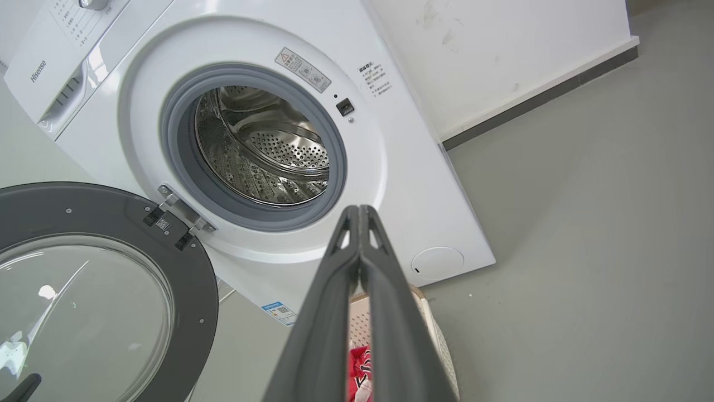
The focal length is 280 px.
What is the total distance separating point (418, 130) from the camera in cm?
43.4

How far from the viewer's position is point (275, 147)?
0.911 meters

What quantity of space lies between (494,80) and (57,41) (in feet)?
3.596

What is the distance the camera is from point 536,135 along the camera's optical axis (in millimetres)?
871

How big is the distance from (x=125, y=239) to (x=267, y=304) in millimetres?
391

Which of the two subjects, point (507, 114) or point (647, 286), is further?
point (507, 114)

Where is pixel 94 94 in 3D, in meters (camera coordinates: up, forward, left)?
(0.173, 0.444, 0.430)

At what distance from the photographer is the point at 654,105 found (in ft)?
2.248

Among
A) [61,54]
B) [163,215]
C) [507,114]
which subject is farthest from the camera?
[507,114]

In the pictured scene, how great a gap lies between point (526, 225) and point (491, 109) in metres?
0.506

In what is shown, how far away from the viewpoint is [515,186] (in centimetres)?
77.5

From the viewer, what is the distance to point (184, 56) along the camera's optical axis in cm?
41.1

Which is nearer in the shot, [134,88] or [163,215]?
[134,88]

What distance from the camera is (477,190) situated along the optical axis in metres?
0.852

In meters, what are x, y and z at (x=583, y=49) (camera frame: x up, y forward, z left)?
(0.474, 0.849, -0.740)

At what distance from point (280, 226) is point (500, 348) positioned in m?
0.503

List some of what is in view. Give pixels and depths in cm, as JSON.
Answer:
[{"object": "door", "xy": [83, 212], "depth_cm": 45.0}]

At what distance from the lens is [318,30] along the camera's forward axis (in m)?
0.364
